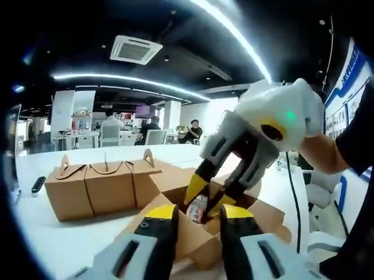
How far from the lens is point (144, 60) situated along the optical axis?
6.413ft

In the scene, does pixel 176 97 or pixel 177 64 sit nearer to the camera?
pixel 177 64

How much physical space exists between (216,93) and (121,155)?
4654mm

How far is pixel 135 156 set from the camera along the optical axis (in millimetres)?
639

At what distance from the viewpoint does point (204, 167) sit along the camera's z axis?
14.6 centimetres

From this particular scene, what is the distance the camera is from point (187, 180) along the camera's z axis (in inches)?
7.69

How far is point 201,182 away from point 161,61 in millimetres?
3270

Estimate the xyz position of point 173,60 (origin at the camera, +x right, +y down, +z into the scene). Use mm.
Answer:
(-558, -2174, 2343)

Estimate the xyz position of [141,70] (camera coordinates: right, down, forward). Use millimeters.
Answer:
(-1550, -2237, 2662)

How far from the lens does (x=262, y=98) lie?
0.271 feet

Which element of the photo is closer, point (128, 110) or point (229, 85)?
point (229, 85)

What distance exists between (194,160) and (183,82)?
3.962 metres

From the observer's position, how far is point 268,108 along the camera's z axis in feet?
0.265

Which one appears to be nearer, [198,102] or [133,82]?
[133,82]

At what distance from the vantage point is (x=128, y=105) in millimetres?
5000

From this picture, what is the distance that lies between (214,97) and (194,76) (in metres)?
1.662

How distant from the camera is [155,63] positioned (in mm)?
2394

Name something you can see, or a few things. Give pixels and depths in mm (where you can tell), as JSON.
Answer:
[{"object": "open box", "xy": [192, 224], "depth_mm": 99}, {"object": "white desk", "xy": [52, 239]}]
